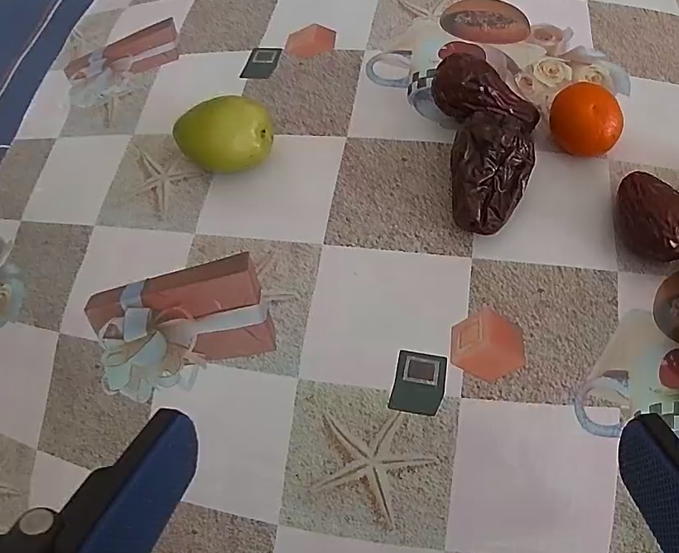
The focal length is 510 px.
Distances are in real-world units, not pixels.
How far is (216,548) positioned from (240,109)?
0.187m

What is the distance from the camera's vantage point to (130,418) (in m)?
0.206

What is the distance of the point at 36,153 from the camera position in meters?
0.281

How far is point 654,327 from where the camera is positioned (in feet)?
0.595

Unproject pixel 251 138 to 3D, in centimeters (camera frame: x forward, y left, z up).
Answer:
(22.1, 4.1, 6.1)

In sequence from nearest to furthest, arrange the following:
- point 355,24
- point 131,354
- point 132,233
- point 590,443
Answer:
point 590,443, point 131,354, point 132,233, point 355,24

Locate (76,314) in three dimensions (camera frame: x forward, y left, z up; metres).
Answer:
(0.229, 0.132, -0.019)

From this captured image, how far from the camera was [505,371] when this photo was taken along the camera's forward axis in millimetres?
186

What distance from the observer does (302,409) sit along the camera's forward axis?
0.195 m

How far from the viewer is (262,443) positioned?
0.632ft

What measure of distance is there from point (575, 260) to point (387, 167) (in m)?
0.095

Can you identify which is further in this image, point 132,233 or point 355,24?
point 355,24

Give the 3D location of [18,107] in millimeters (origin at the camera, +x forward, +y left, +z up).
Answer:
(307, 241, 120)

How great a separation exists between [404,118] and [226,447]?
0.172 m

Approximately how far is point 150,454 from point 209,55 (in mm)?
256

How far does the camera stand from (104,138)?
0.894ft

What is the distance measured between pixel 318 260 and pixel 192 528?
12.6cm

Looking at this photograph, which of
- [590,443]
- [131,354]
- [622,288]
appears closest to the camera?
[590,443]

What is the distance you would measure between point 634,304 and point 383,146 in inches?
5.35

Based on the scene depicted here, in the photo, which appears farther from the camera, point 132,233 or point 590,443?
point 132,233

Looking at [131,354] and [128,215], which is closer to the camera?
[131,354]

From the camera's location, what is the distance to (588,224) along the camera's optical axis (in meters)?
0.204

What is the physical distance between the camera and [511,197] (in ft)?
0.646
